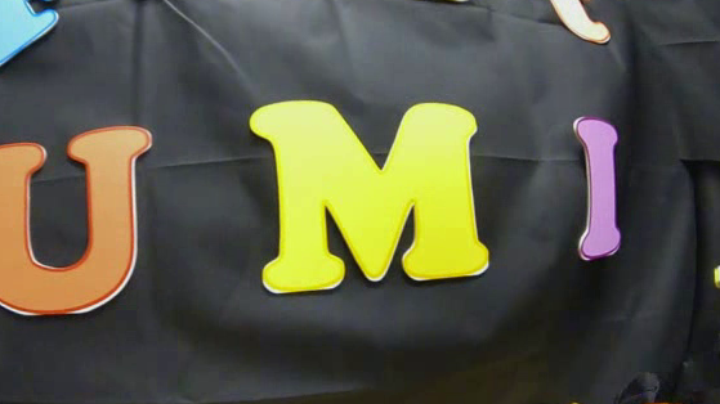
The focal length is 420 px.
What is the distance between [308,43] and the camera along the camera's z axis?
57.3cm

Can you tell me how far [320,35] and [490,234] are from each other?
424mm

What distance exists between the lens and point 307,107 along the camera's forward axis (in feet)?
1.824

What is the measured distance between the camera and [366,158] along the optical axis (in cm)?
57.3

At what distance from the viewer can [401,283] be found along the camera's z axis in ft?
1.886

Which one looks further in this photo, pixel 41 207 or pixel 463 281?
pixel 463 281

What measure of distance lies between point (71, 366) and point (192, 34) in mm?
564

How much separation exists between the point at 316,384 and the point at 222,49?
0.557 metres

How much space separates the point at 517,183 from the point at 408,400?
1.418ft

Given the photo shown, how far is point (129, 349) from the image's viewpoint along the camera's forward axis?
437mm

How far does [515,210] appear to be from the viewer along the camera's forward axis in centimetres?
64.4

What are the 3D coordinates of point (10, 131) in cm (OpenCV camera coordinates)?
(-46.8, -14.9, 42.2)

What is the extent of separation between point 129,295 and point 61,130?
281 mm

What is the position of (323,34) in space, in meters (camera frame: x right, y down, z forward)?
(-0.037, -0.293, 0.582)

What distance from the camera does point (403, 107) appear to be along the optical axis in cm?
60.4

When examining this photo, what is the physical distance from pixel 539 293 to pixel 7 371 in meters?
0.840

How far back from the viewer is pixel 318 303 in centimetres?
53.0

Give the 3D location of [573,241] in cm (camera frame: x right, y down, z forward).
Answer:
(36.6, 5.1, 63.3)

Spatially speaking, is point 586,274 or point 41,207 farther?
point 586,274

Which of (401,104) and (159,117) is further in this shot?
(401,104)

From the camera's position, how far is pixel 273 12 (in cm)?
56.2
